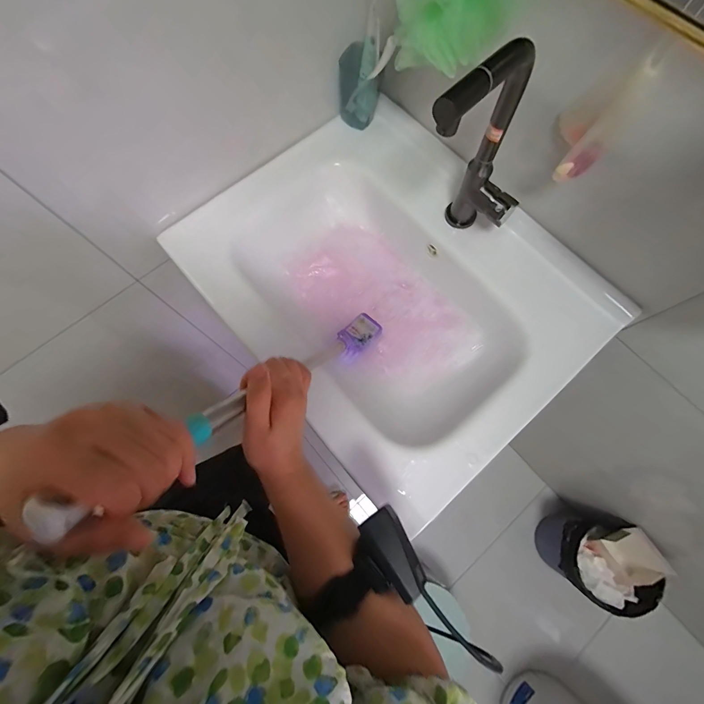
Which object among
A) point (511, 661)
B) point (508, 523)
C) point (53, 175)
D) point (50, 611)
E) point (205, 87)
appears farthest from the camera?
point (508, 523)

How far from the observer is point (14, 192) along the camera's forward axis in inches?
17.65

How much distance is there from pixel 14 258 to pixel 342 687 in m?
0.66

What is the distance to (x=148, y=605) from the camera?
19.5 cm

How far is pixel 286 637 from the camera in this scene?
0.631ft

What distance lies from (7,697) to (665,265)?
2.438ft

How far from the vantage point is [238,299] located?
0.60 metres

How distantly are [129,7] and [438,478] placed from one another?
2.203 ft

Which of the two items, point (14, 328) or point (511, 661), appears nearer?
point (14, 328)

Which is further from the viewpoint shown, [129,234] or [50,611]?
[129,234]

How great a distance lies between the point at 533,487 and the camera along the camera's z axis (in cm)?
134.9

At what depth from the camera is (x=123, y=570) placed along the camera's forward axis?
0.673 feet

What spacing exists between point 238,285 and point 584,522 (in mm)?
1191

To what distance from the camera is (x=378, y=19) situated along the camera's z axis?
18.28 inches

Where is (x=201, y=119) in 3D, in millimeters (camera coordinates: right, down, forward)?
(-236, -365, 539)

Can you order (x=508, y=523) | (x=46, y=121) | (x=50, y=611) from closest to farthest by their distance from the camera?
(x=50, y=611), (x=46, y=121), (x=508, y=523)

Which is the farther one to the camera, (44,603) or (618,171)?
(618,171)

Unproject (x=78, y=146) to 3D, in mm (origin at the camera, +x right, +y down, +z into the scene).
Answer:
(-366, -275, 460)

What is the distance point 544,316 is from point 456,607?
2.696ft

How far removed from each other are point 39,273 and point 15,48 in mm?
296

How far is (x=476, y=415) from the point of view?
19.48 inches

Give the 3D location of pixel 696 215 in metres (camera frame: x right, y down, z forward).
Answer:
(0.460, -0.182, 0.460)

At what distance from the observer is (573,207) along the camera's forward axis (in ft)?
1.73
